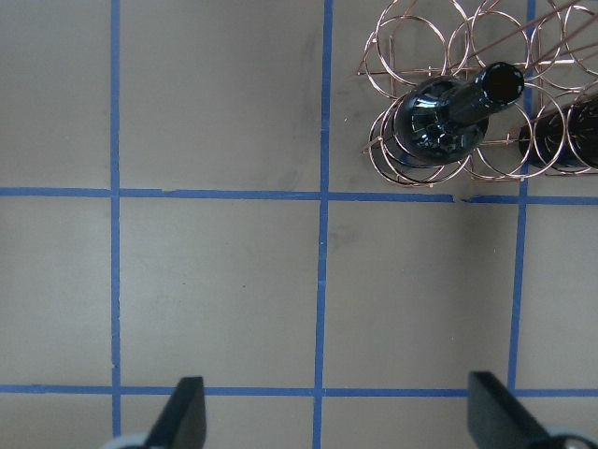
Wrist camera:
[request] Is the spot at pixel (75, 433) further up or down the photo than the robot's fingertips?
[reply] down
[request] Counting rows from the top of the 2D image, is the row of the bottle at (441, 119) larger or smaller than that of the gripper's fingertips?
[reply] smaller
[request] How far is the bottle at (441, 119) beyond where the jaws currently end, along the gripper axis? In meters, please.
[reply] ~0.174 m
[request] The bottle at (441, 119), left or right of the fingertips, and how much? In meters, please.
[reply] right 0.092 m
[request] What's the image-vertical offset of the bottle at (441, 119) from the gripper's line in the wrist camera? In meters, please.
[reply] up 0.122 m
